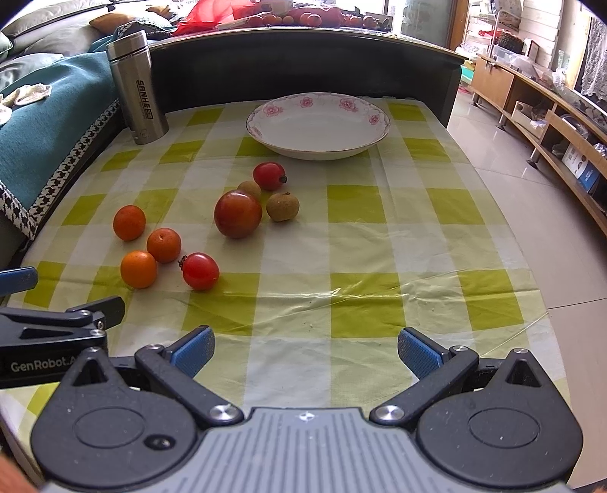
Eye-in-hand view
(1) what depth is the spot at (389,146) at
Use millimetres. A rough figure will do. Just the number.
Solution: 330
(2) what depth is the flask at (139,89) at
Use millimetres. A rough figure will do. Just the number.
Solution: 296
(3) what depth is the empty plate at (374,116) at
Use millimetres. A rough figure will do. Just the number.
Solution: 334
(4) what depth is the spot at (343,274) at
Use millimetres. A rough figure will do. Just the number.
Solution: 220
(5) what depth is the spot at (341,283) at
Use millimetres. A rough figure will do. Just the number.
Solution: 215
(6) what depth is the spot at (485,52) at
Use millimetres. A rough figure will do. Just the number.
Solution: 1200
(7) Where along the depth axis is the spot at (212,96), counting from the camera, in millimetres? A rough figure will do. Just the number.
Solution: 414
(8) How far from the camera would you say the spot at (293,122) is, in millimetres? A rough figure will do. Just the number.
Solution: 359
